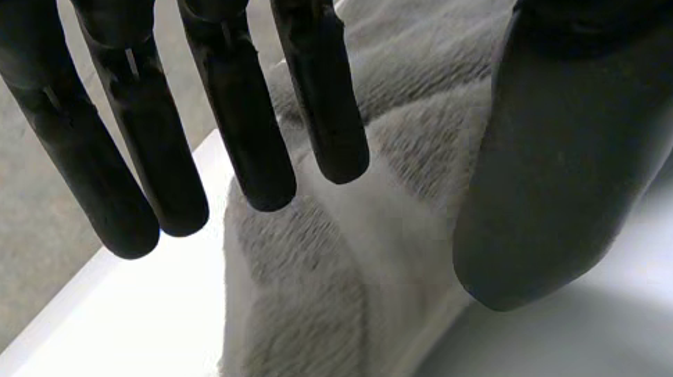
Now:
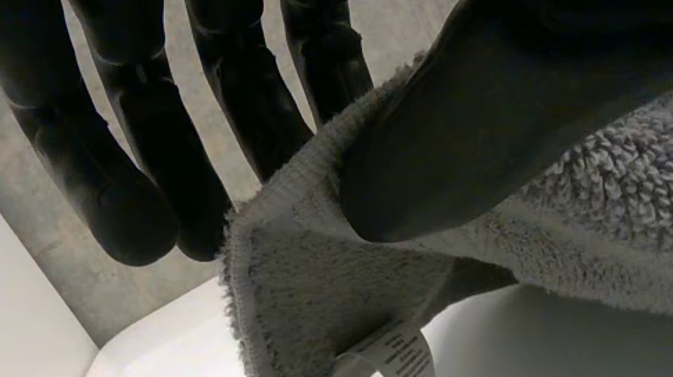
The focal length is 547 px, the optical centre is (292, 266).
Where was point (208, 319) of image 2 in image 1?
[38, 351]
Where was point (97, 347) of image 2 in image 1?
out of view
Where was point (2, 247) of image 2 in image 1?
out of view
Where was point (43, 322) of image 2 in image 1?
out of view
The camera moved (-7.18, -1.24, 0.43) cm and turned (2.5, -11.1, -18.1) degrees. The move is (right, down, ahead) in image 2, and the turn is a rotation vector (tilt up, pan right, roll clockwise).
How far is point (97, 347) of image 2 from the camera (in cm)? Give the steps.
Same point in image 1: out of view, so can't triangulate
Estimated depth ≈ 70.7 cm
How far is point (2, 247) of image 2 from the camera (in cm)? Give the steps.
Same point in image 1: out of view, so can't triangulate
Estimated depth ≈ 60.4 cm
